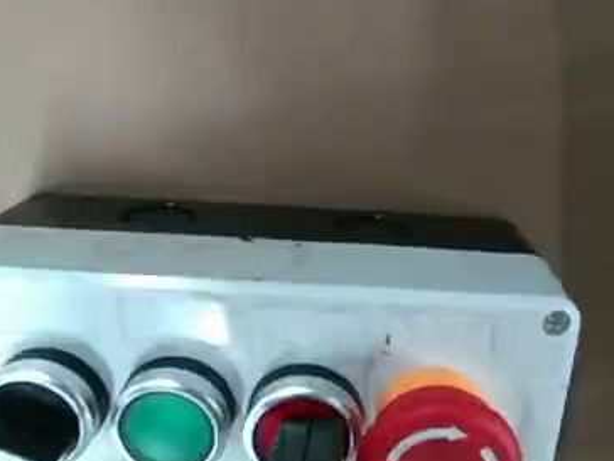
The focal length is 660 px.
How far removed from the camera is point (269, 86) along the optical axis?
0.692ft

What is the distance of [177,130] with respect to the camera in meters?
0.217

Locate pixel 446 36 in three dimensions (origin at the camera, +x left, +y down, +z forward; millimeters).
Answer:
(-44, -61, 203)

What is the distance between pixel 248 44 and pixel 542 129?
9.8cm

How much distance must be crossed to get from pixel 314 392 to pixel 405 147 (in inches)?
3.63

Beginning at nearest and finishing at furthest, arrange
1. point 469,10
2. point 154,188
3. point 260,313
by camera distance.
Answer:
1. point 260,313
2. point 469,10
3. point 154,188

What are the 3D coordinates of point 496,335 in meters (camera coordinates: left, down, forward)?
(-0.048, 0.026, 0.162)

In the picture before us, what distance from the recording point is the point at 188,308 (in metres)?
0.165

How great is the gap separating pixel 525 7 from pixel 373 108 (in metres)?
0.056

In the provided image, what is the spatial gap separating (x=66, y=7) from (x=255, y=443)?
5.64 inches

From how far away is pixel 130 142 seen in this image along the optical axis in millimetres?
219

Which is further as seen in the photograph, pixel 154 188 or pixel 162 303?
pixel 154 188

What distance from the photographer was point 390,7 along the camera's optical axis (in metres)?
0.201

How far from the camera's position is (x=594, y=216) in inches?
8.58

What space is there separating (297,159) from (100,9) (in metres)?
0.076

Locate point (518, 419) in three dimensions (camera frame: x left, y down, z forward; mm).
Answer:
(-55, 49, 167)

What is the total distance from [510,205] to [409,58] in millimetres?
60

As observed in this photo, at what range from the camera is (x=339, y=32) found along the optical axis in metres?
0.204

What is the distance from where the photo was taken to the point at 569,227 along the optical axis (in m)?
0.220

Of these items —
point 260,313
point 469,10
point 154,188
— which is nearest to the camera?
point 260,313

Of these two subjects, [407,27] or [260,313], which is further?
[407,27]

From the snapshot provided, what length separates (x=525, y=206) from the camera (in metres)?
0.218

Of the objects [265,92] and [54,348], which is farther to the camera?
[265,92]
